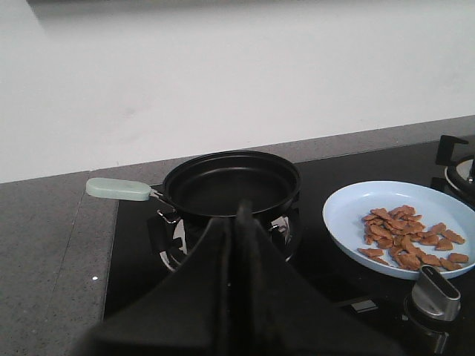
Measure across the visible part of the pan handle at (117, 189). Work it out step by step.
Actual size ≈ 8.3 cm
Edge pixels: (86, 184), (164, 197)
Size in pixels = √((164 - 86)² + (197 - 184)²) = 79 px
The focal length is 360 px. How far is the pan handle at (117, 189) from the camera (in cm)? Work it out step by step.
Distance = focal length × actual size / size in pixels = 360 × 8.3 / 79 = 37.8 cm
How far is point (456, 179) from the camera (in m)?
0.556
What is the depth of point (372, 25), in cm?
68.0
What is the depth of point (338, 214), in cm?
49.3
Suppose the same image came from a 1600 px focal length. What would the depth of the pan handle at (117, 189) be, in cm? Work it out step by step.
Distance = focal length × actual size / size in pixels = 1600 × 8.3 / 79 = 168.1 cm
